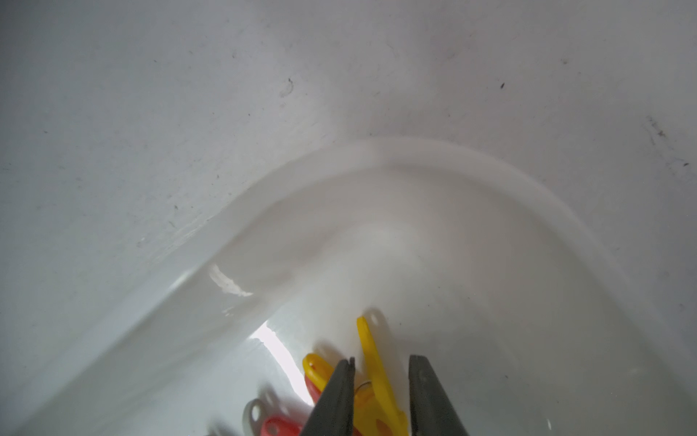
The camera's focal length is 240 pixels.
> Can you estimate how far the point at (x=308, y=291) is from the point at (x=341, y=109) (mm)?
roughly 83 mm
> What's the camera depth reading for the point at (x=563, y=91) (mm)?
roughly 121 mm
> what is distance of the point at (x=341, y=109) to the camera
Give it in mm.
roughly 119 mm
> Range to the point at (x=610, y=138) (mm)?
roughly 121 mm
> What is the depth value of the point at (x=526, y=340) (mm)?
roughly 116 mm
> what is distance of the point at (x=308, y=291) to the camera
Give it in mm.
roughly 113 mm
> Compute the depth of the point at (x=345, y=380) in camera coordinates. Give it in mm.
roughly 76 mm
> How far does the point at (x=578, y=181) lie from the point of view of this shot (mm)?
roughly 120 mm
